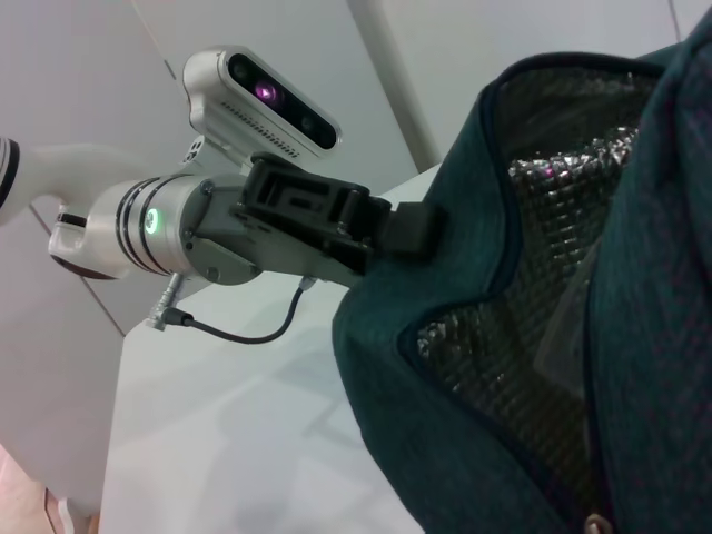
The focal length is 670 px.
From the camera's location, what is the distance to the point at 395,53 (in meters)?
1.240

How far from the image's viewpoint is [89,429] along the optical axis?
155.0cm

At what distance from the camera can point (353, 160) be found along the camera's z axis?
1367mm

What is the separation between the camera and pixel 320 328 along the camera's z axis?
1.839 feet

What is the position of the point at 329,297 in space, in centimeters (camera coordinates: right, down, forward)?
(-3.0, 2.6, 60.4)

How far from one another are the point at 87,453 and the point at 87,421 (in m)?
0.101

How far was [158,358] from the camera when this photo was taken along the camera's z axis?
0.629 meters

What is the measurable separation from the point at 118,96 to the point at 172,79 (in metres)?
0.101

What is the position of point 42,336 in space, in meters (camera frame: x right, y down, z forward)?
(-0.660, 0.139, 1.400)

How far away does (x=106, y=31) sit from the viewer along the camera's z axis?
1.187 meters

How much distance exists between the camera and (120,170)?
1.410ft

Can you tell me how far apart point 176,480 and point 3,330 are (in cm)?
109.7

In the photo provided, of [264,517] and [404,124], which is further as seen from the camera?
[404,124]

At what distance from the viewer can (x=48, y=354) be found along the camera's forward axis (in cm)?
142.1

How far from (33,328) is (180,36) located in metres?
0.662

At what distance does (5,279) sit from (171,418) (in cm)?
96.3

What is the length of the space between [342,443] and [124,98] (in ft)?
3.298

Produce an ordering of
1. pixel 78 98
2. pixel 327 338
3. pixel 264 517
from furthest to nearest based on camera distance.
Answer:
pixel 78 98 > pixel 327 338 > pixel 264 517

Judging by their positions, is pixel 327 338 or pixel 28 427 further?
pixel 28 427

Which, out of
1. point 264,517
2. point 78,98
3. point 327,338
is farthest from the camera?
point 78,98

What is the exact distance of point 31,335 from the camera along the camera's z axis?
1.393 meters

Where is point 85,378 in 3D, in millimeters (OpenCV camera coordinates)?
(-603, 238, 1473)
